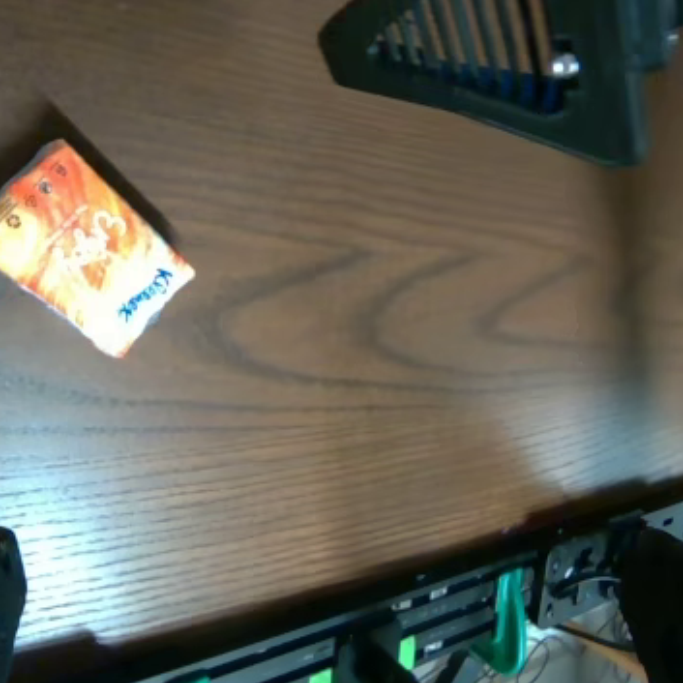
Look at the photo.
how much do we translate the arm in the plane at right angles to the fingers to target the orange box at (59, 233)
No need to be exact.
Left by 4 in / up by 0 in

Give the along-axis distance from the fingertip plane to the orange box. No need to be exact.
6 in

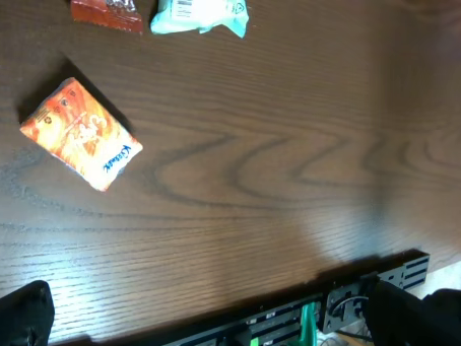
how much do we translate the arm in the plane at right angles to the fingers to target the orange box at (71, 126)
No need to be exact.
Left by 4 in / up by 0 in

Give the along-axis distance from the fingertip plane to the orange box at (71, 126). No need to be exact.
6 in

